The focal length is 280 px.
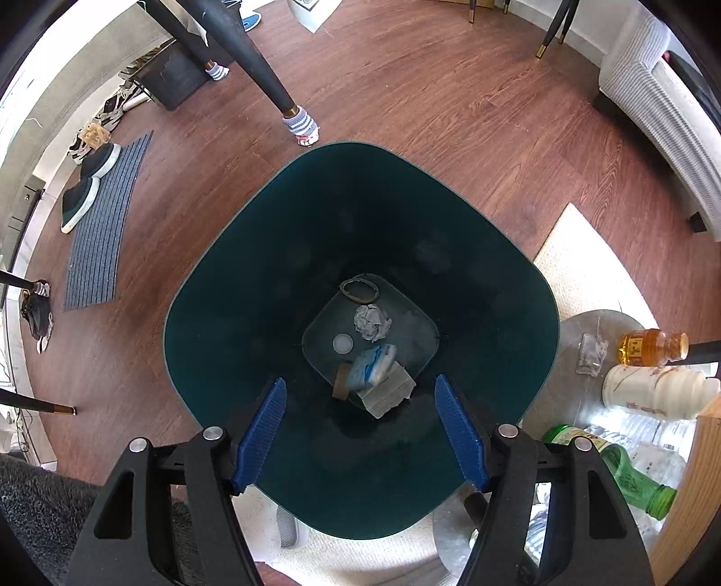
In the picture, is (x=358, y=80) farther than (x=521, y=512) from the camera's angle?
Yes

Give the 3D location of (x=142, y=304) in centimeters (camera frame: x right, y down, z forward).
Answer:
(-48.5, 0.0, 47.7)

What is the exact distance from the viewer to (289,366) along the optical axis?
1.158 ft

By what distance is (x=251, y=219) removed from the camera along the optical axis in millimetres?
176

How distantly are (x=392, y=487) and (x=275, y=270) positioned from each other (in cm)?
21.6

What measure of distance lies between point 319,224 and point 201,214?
1.302ft

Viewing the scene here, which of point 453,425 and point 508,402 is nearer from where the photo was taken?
point 453,425

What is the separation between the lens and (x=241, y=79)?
22.15 inches

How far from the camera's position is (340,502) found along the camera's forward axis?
0.535ft

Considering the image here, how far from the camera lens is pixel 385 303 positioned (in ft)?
1.40

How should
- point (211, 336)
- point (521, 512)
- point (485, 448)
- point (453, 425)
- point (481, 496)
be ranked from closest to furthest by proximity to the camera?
point (521, 512) < point (485, 448) < point (453, 425) < point (211, 336) < point (481, 496)

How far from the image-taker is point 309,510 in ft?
0.47

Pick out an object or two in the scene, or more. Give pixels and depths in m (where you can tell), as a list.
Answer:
- crumpled paper ball (372, 321): 0.398 m
- white cap (343, 344): 0.422 m
- brown ring (359, 290)
- grey block (386, 395): 0.357 m
- blue-and-white wrapper (373, 364): 0.362 m
- dark green trash bin (271, 280): 0.260 m

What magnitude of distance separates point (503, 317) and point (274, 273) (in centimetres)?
21.1

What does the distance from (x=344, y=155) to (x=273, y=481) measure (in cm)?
23.0

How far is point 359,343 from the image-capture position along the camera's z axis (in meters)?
0.42

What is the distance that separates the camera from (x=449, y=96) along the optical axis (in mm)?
488

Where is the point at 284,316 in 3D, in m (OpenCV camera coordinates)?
(-0.096, 0.016, 0.346)
